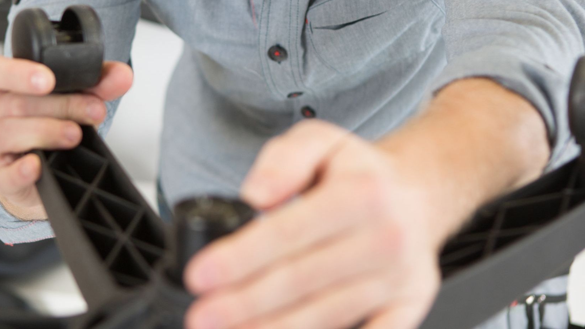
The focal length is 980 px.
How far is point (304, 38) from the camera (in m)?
0.978
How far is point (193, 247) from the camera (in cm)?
53.9
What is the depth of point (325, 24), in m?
0.964
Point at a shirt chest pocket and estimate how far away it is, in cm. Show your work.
Position in the image: (372, 25)
Edge pixels: (306, 49), (434, 3)
Size in the image = sqrt((434 - 306)^2 + (49 - 3)^2) = 136 px
Actual size ≈ 13.3 cm
Depth = focal length * actual size / size in the image = 980 * 13.3 / 136 = 95.8 cm
